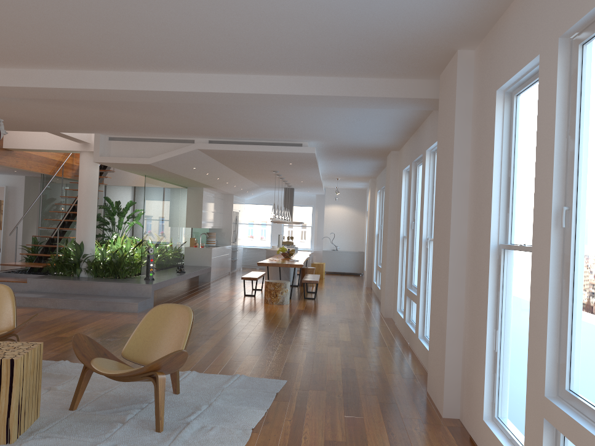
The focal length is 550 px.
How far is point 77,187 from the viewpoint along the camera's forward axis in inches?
503

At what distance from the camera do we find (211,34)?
4053 millimetres

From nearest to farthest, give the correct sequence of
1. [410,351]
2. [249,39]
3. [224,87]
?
[249,39]
[224,87]
[410,351]

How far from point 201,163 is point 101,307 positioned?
2939 millimetres

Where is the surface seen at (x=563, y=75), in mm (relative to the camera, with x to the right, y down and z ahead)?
(1244, -691, 2552)

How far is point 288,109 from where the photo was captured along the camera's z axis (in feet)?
20.0

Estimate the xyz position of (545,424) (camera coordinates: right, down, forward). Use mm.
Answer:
(1153, 938, 2535)

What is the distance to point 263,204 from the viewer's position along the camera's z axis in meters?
18.4

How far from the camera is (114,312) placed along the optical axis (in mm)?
8236

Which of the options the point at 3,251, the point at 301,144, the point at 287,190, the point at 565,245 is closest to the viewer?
the point at 565,245

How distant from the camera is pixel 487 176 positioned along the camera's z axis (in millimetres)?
3647

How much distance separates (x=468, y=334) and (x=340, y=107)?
2.93 meters

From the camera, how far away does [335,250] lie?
678 inches

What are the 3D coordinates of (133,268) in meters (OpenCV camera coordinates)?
(-2.95, 0.82, 9.80)

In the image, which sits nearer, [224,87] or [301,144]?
[224,87]

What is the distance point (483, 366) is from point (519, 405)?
475 mm

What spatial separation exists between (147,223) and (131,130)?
2.94 m

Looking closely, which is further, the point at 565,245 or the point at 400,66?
the point at 400,66

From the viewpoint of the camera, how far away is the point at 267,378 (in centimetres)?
501

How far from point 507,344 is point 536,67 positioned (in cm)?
163

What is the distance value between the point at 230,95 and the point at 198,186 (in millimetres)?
7704

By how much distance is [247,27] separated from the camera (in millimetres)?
3892

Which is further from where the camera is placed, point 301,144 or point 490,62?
point 301,144
